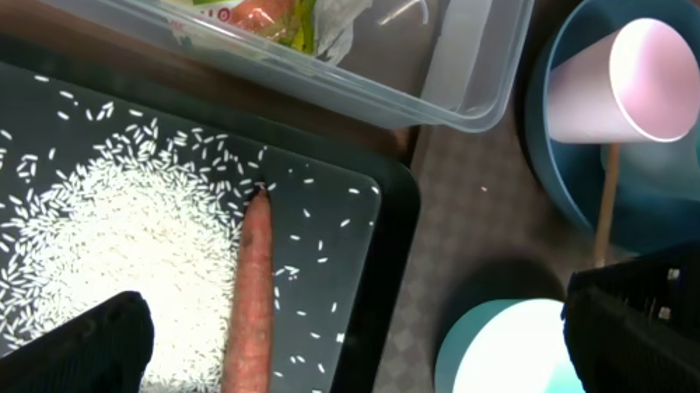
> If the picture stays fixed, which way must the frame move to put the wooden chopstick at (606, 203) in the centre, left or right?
Right.
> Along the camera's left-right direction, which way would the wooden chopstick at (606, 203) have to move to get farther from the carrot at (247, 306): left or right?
Right.
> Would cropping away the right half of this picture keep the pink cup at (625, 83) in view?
No.
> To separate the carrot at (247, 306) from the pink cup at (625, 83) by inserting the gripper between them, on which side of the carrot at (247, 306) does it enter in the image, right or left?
Right.
